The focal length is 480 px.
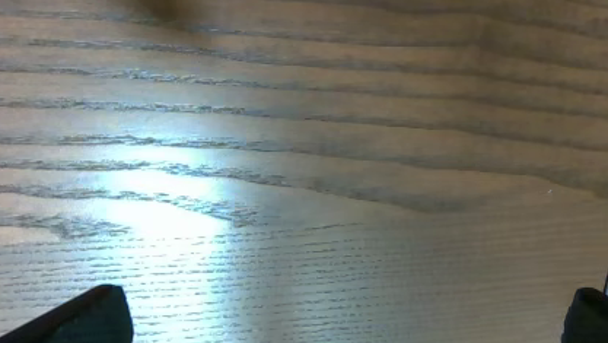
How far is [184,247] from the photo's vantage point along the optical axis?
0.19 meters

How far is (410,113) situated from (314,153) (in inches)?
1.56

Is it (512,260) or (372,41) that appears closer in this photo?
(372,41)

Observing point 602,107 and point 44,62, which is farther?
point 602,107

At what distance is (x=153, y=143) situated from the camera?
0.17m

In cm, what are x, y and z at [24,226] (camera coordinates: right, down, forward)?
(-9.8, 1.9, 17.6)

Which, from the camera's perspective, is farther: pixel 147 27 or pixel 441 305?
pixel 441 305

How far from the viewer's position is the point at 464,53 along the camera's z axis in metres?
0.17

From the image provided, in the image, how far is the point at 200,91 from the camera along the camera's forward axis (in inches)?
6.44

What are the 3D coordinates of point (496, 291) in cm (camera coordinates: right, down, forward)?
(9.2, 5.7, 22.1)

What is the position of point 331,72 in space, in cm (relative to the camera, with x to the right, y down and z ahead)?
(1.0, -3.5, 16.7)

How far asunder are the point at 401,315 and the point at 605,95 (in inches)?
5.16

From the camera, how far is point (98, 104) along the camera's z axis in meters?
0.16

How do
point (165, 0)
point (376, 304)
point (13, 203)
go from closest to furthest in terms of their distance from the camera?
point (165, 0) < point (13, 203) < point (376, 304)

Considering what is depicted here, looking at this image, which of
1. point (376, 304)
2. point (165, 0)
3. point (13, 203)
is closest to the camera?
point (165, 0)

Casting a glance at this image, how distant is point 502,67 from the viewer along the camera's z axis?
17.5 centimetres

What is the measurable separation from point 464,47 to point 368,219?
7.8 cm

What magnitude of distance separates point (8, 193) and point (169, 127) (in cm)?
5.9

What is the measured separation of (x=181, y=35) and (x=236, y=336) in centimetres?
12.7

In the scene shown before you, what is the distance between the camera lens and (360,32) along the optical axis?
0.532 feet

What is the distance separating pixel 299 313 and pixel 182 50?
4.72 inches

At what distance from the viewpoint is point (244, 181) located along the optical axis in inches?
7.09

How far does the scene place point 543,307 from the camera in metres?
0.23
